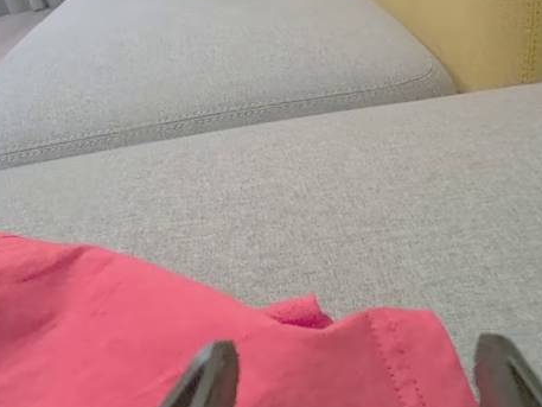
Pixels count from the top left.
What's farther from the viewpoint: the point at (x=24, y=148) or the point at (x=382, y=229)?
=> The point at (x=24, y=148).
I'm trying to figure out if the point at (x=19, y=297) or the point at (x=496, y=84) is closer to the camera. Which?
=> The point at (x=19, y=297).
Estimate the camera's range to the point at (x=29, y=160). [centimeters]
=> 59.3 cm.
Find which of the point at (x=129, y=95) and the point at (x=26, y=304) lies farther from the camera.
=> The point at (x=129, y=95).
